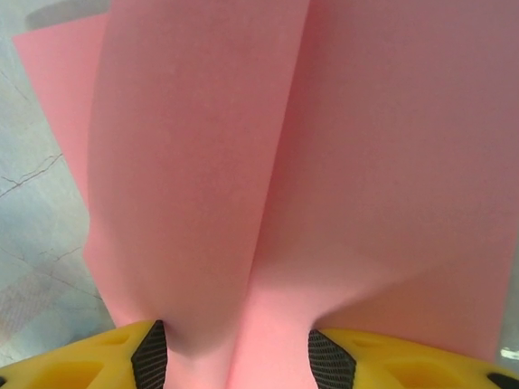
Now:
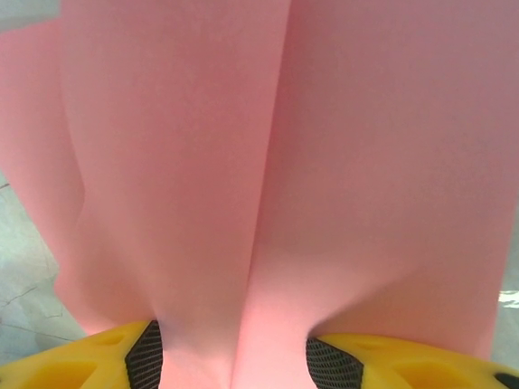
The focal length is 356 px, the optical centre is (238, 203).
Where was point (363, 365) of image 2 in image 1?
on the gripper
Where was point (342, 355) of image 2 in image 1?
on the gripper
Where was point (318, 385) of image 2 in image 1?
moved
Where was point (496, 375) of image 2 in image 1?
on the gripper
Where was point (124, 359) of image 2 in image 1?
on the gripper
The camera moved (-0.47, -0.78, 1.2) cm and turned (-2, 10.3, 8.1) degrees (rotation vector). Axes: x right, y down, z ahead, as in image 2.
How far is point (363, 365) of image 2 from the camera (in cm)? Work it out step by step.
Match in image 1: it moves with the camera, so can't triangulate
Estimated depth ≈ 6.7 cm
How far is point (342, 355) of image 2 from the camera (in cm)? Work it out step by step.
Match in image 1: it moves with the camera, so can't triangulate
Estimated depth ≈ 7.6 cm
